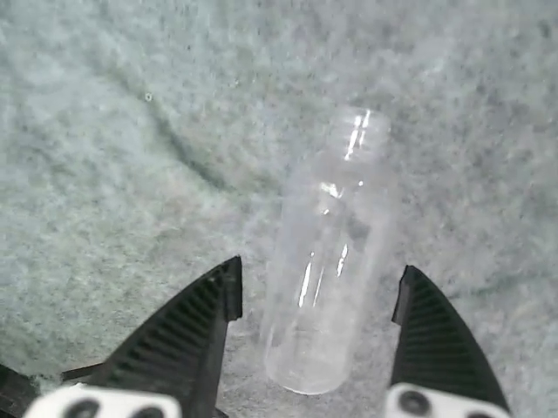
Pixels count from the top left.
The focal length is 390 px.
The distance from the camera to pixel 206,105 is 6 in.
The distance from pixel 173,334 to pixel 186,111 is 3 in.
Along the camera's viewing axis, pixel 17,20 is 5 in out.
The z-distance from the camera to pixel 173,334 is 4 in.
